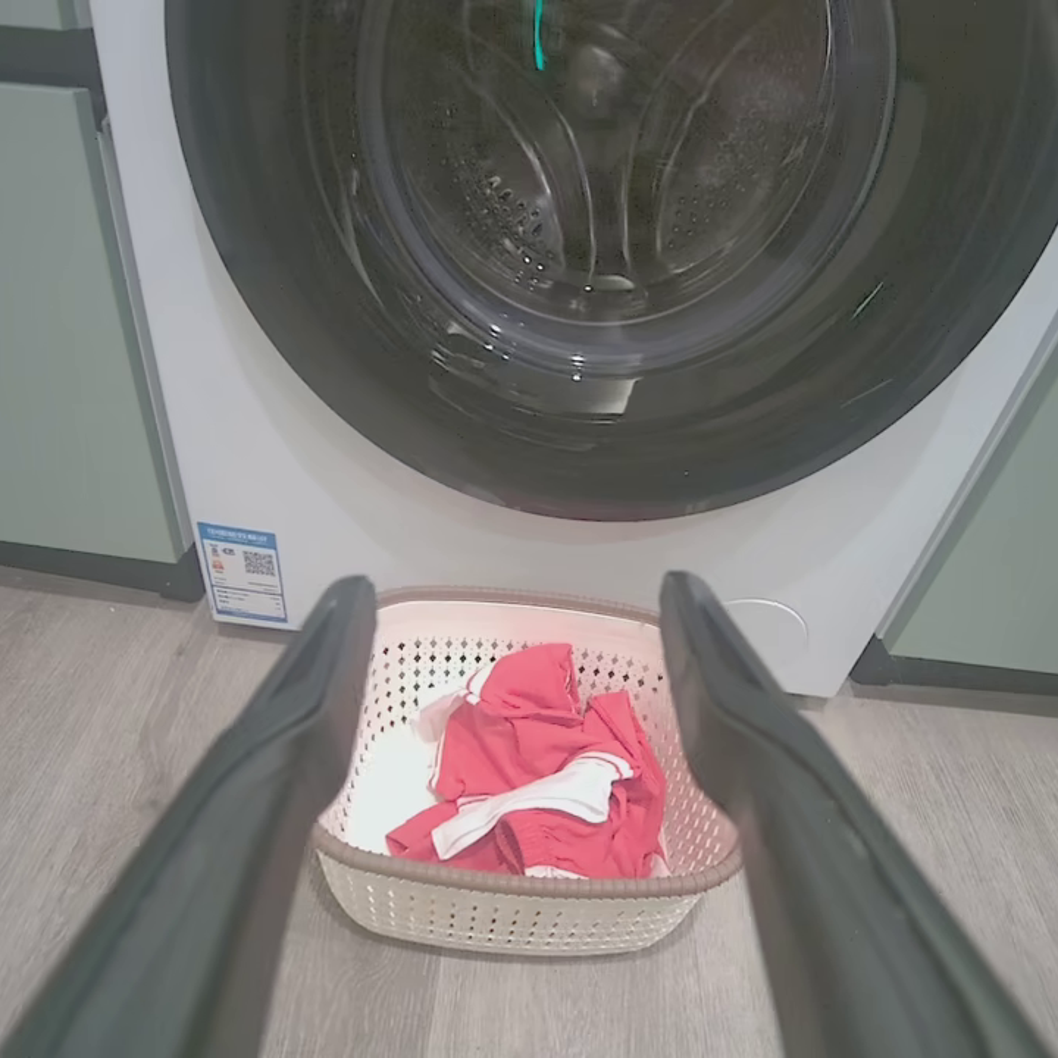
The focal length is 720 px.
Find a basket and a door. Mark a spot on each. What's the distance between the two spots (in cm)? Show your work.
Basket: pixel (510, 919), depth ~ 45.8 cm
Door: pixel (1008, 222), depth ~ 40.3 cm
Difference across the image ~ 51.4 cm
Depth difference = 45.8 - 40.3 = 5.5 cm
Distance = sqrt(difference across the image**2 + depth difference**2) = sqrt(51.4**2 + 5.5**2) = 51.7 cm
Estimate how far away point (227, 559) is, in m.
0.661
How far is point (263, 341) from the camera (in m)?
0.515
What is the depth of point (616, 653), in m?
0.627
